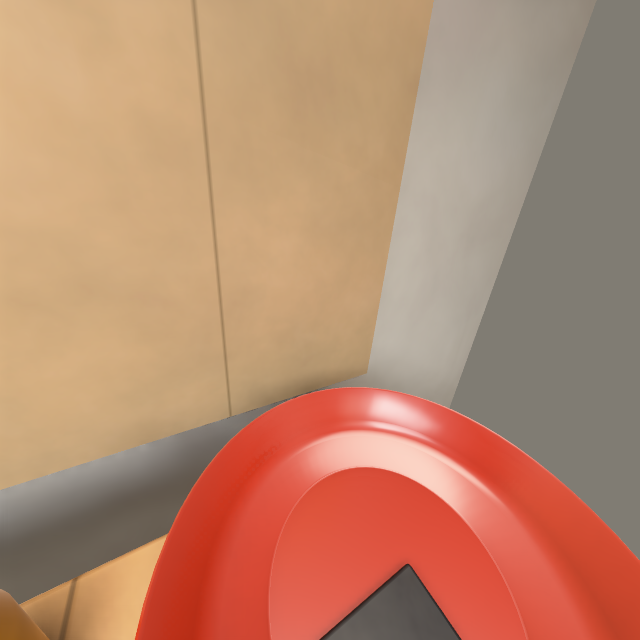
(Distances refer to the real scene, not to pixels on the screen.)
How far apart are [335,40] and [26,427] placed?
1.570 ft

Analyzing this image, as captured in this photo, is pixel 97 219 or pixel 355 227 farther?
pixel 355 227

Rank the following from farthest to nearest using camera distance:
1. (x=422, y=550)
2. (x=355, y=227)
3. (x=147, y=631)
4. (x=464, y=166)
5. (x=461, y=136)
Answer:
(x=464, y=166) → (x=461, y=136) → (x=355, y=227) → (x=422, y=550) → (x=147, y=631)

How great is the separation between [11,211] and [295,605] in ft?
1.161

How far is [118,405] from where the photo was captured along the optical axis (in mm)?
277

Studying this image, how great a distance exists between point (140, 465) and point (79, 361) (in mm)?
326

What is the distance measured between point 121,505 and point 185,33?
68.4cm

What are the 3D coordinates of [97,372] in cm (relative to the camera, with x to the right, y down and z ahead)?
(-22.3, 5.3, 25.5)

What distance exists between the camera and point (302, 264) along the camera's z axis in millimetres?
324

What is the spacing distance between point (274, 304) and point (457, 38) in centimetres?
58.2

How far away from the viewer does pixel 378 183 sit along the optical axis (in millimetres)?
334

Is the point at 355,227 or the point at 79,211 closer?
the point at 79,211

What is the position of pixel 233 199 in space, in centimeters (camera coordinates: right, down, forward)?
(-8.7, -12.2, 25.7)

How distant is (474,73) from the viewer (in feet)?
1.631

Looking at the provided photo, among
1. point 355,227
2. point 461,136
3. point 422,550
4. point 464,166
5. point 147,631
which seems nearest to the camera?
point 147,631

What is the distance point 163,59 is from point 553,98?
0.918 m

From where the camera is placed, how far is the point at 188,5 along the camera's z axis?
19.2 centimetres

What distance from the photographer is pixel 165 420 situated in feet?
1.022

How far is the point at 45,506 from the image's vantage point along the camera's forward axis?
0.405 metres

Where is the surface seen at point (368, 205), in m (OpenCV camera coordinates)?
(0.065, -0.153, 0.339)

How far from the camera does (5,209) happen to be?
0.185 m

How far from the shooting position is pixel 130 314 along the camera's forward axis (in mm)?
250

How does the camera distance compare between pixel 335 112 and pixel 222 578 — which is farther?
pixel 335 112
